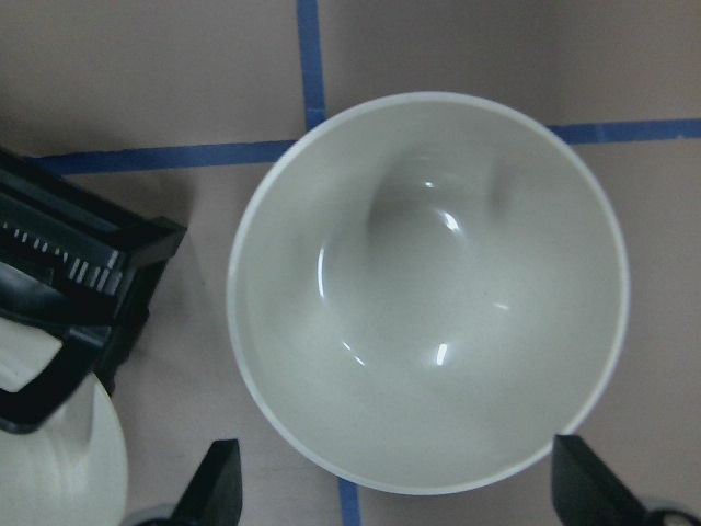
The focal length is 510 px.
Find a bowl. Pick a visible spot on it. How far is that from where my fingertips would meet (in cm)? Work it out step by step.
Where the fingertips would meet: at (392, 447), depth ~ 16.0 cm
Bowl: at (427, 287), depth ~ 26.4 cm
Ahead = object depth - fingertip depth = 26.4 - 16.0 = 10.4 cm
Right of the fingertips ~ 2.6 cm
Down from the fingertips ~ -4.6 cm
Distance = sqrt(ahead**2 + right**2 + down**2) = sqrt(10.4**2 + 2.6**2 + (-4.6)**2) = 11.7 cm
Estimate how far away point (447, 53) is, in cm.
24.4
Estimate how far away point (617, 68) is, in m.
0.252
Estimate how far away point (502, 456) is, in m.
0.209
